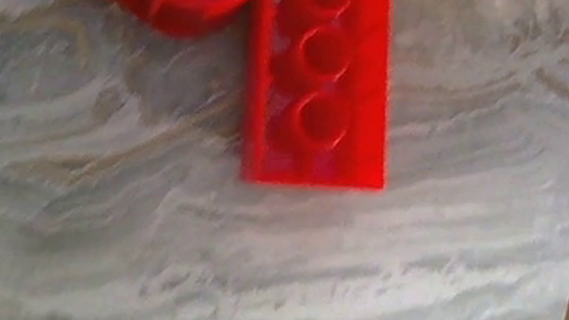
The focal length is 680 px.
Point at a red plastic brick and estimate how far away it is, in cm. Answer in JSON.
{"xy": [320, 47], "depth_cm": 16.4}
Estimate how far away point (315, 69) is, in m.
0.163
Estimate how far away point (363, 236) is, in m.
0.179
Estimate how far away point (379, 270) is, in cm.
17.9
